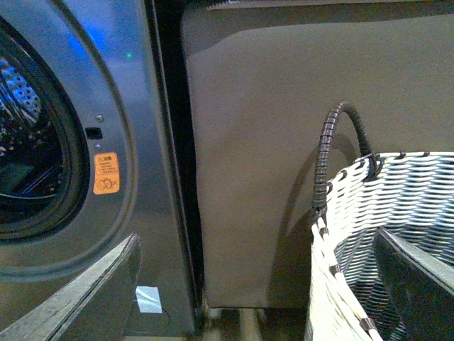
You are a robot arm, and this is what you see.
Would cropping away the left half of the photo leave the dark looped handle in it?
Yes.
Which way should the wrist camera pan, left or right, to push the woven basket at (356, 206) out of the image soonest?
Left.
If the wrist turned the camera away from the machine at (107, 178), would it be turning left or right?
Right.
